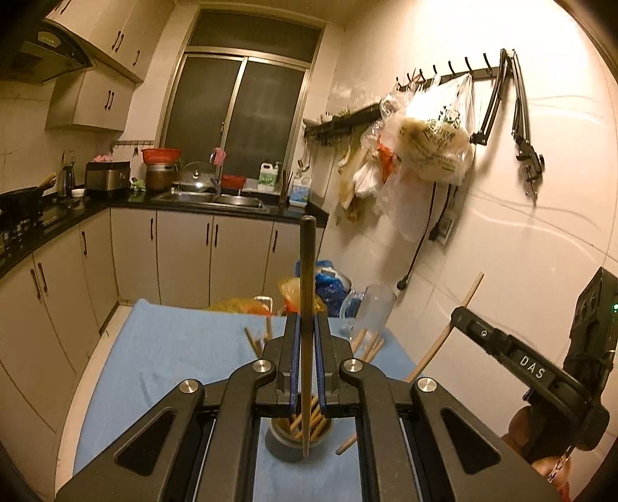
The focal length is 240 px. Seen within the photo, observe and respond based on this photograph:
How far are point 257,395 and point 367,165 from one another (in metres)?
1.062

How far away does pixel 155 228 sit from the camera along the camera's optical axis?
50.21 inches

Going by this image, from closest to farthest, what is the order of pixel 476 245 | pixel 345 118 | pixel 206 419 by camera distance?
pixel 206 419 < pixel 476 245 < pixel 345 118

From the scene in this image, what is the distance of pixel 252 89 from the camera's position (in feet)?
4.989

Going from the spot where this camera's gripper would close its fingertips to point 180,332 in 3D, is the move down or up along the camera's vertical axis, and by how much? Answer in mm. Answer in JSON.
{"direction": "down", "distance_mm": 144}

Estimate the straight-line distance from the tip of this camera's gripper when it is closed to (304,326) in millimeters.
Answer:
16

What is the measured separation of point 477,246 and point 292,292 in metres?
0.765

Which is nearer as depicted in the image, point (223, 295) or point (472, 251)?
point (472, 251)

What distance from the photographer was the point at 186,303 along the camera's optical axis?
57.49 inches

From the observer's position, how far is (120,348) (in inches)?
14.42

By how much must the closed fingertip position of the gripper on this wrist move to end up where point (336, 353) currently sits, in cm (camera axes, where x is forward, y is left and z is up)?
(-4.1, -1.2, -0.4)

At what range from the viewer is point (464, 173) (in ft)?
1.712

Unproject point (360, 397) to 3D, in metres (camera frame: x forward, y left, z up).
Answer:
(0.066, -0.018, -0.046)

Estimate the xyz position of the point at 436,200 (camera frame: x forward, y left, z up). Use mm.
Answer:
(679, -425, 183)

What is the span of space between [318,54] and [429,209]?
177.7 centimetres

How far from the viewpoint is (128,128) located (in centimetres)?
132.8

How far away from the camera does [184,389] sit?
0.208 feet

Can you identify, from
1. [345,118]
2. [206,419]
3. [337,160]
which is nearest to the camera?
[206,419]

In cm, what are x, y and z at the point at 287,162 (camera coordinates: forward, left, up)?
(181.0, 15.0, 75.9)

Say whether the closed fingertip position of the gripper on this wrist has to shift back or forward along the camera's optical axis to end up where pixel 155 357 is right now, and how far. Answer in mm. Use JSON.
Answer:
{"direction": "forward", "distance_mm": 260}

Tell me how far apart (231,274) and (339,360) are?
1.488m

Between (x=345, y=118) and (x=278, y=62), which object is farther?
(x=278, y=62)

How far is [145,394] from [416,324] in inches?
30.78

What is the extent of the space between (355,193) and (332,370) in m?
1.076

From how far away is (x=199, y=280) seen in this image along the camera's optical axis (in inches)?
56.58

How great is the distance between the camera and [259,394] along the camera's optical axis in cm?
6.9
